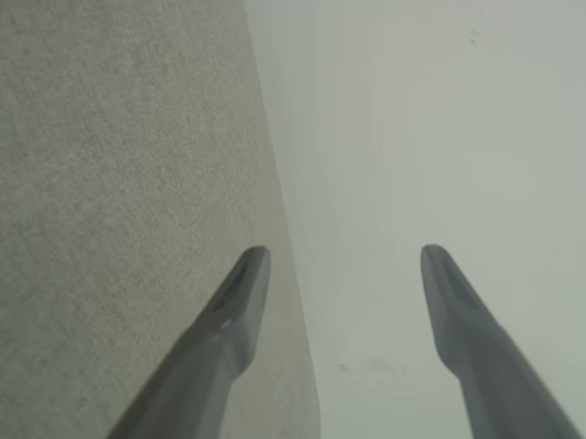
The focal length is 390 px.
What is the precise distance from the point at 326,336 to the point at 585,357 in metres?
0.59

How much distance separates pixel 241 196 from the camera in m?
0.29

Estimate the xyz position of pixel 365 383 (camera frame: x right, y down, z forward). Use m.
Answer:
(0.183, 0.421, 0.955)

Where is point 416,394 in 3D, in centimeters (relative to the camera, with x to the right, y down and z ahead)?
(31.4, 45.3, 93.8)

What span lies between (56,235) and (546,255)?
2.437 feet

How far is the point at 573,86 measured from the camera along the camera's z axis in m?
0.49

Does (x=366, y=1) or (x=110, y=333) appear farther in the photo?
(x=366, y=1)

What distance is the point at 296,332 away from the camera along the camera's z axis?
418 millimetres

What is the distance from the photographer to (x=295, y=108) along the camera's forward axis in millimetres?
615

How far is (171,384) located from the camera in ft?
0.23

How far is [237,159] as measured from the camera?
11.12 inches

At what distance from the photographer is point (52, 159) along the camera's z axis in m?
0.15

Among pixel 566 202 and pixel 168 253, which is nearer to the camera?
pixel 168 253

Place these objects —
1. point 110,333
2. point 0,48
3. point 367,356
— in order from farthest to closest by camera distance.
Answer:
1. point 367,356
2. point 110,333
3. point 0,48

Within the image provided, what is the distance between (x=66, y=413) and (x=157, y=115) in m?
0.13

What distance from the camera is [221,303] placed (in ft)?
0.29

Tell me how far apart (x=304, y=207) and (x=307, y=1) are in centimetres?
32.9

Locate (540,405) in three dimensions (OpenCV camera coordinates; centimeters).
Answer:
(3.9, 3.0, 5.4)

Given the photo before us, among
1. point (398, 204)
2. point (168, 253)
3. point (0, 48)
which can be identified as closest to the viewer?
point (0, 48)

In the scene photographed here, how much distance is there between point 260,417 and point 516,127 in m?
0.53

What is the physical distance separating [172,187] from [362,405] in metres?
0.99

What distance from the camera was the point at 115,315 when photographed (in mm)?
176
